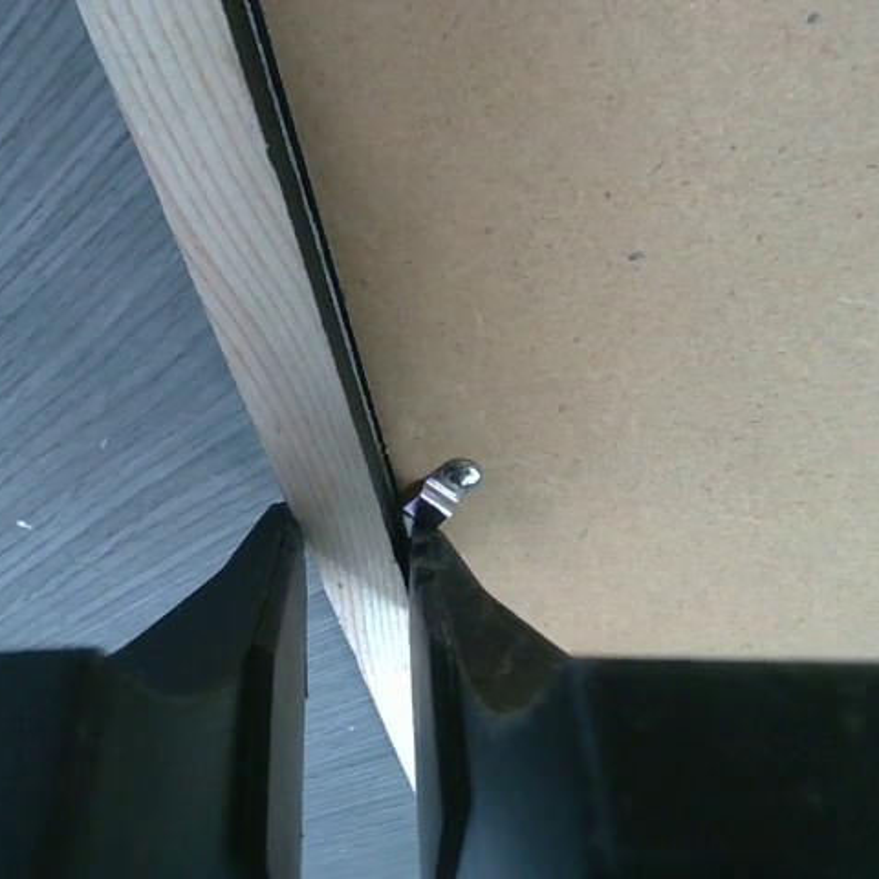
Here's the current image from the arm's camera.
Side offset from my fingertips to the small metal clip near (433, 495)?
About 0.5 in to the right, I think.
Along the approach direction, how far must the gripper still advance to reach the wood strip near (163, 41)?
0.3 in along the approach axis.
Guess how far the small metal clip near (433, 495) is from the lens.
It's about 5.5 in away.
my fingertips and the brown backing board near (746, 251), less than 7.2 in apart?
Yep
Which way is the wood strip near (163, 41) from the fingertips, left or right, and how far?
My estimate is 0.8 in to the left.
